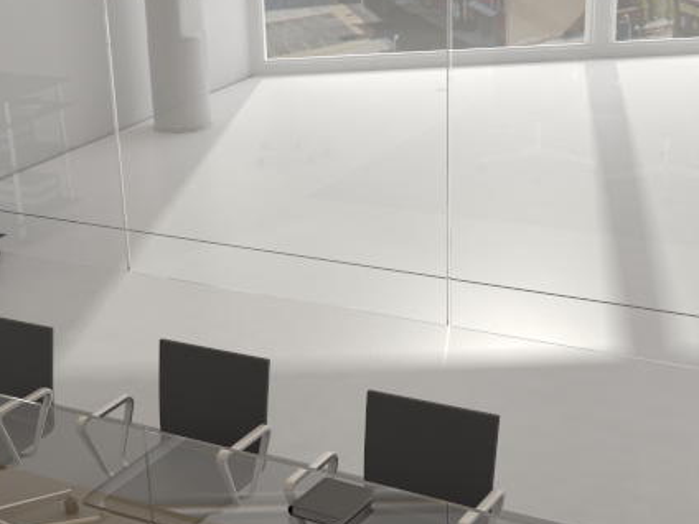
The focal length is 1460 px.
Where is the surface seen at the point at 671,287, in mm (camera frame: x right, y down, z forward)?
(1364, 116, 6371)

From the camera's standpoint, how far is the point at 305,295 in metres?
7.31

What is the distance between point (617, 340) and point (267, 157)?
1.89m

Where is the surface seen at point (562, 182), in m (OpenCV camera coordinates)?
(0.91, -0.34, 6.46)

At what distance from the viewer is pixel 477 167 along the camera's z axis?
6635 millimetres

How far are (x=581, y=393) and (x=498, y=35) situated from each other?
1.56 metres

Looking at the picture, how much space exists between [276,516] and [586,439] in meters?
2.27

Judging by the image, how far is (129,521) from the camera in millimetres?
3835

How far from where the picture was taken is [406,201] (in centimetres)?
686

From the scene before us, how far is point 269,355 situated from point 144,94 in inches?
62.8

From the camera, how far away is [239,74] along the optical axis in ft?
23.3

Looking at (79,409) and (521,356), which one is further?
(521,356)

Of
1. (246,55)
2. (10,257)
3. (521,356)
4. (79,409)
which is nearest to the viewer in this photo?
(79,409)

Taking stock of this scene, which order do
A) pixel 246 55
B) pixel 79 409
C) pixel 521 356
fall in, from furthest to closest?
pixel 246 55 → pixel 521 356 → pixel 79 409

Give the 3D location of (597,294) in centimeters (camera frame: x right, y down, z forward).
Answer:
(108, 15, 655)

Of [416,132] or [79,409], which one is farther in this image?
[416,132]

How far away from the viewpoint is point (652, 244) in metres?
6.35

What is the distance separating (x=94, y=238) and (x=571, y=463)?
3.28 meters

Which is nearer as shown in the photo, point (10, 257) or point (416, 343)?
point (416, 343)

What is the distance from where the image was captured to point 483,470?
4.25 metres

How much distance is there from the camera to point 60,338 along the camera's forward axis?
6961 mm

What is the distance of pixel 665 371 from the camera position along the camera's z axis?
21.0 ft

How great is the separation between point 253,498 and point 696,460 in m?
2.31
